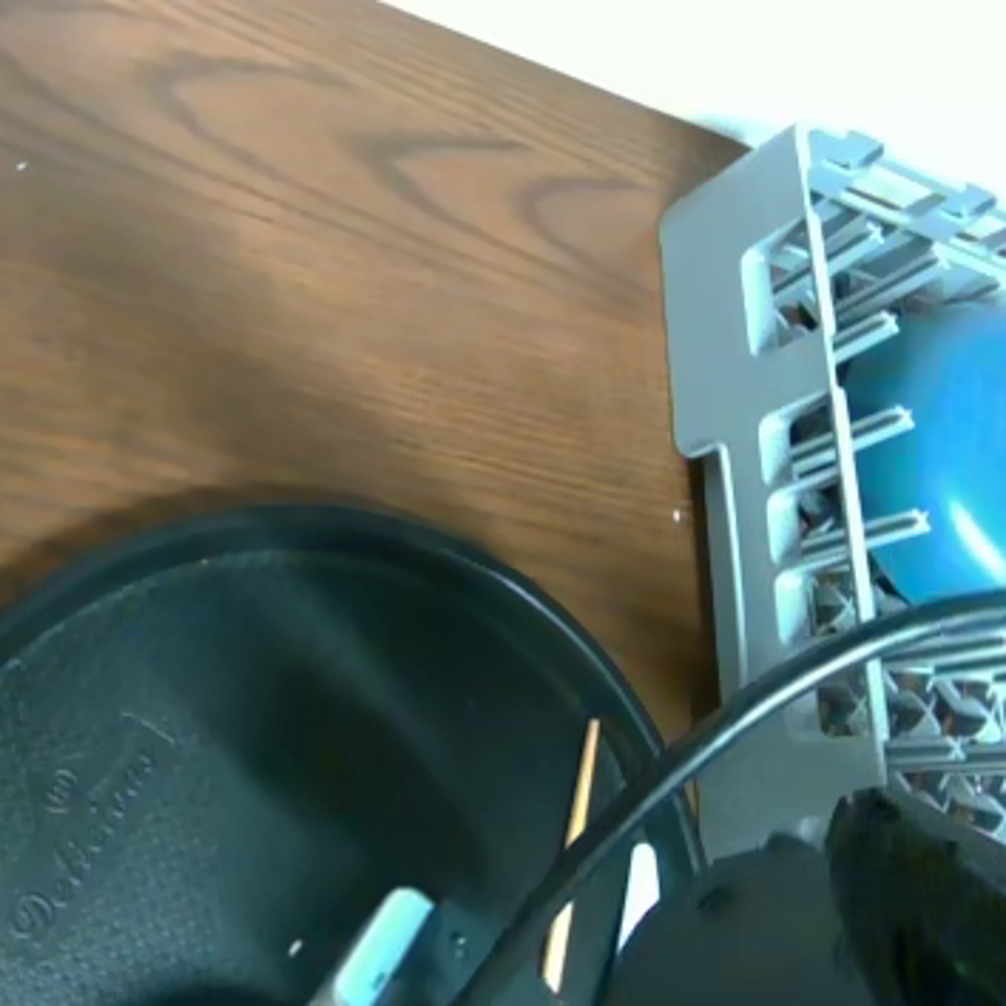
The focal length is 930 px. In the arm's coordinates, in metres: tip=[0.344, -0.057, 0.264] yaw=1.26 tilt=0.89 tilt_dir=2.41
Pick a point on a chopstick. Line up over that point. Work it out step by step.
Chopstick: pixel (586, 757)
Where the gripper would land: (55, 828)
Offset right in the image ≈ 0.226 m
Offset up in the image ≈ 0.034 m
Image right, in the arm's axes = (cos(yaw), sin(yaw)) = (cos(1.26), sin(1.26)) = (0.306, 0.952)
Image up, in the arm's axes = (-sin(yaw), cos(yaw)) = (-0.952, 0.306)
Move = offset right × image right + offset up × image up = 0.226 × (0.306, 0.952) + 0.034 × (-0.952, 0.306) = (0.037, 0.226) m
Target = tip + move = (0.344, -0.057) + (0.037, 0.226) = (0.381, 0.169) m
Distance to move = √(0.037² + 0.226²) = 0.229 m
Lined up before the move (within 0.02 m)? 0.229 ≥ 0.02, so no
